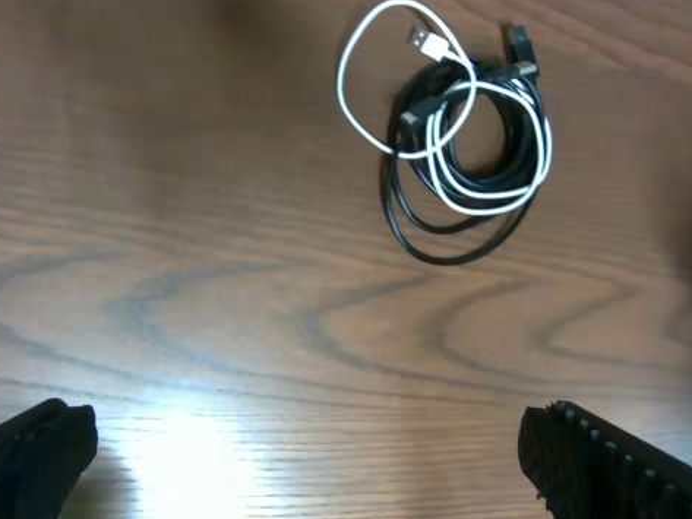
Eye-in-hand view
Depth of the black plug @ column 518, row 50 from the viewer (centimetres)? Reply in plain English.
It's about 35.2 centimetres away.

Farther one, the point at column 575, row 490 or the white plug @ column 427, row 40? Reply in plain English.
My answer is the white plug @ column 427, row 40.

How far off is the point at column 106, row 38 from whoever took this picture (centimetres)? Reply in plain English.
About 26.7 centimetres from the camera.

depth from camera for the point at column 207, row 120
(Unit: centimetres) Reply in plain English.
The depth is 28.9 centimetres.

The black plug @ column 518, row 50 to the white plug @ column 427, row 40, how far (centimetres)? Reply in plain English.
Estimated: 7.4 centimetres.

What distance separates the point at column 106, row 38 from the point at column 575, row 490 (centimetres)? Reply in plain English.
They're about 30.7 centimetres apart.

depth of the point at column 622, row 448
(Unit: centimetres) Reply in plain English.
7.7 centimetres.

Compare the point at column 556, row 168 with the point at column 245, row 291: which one is closer to the camera? Reply in plain English.
Looks like the point at column 245, row 291.

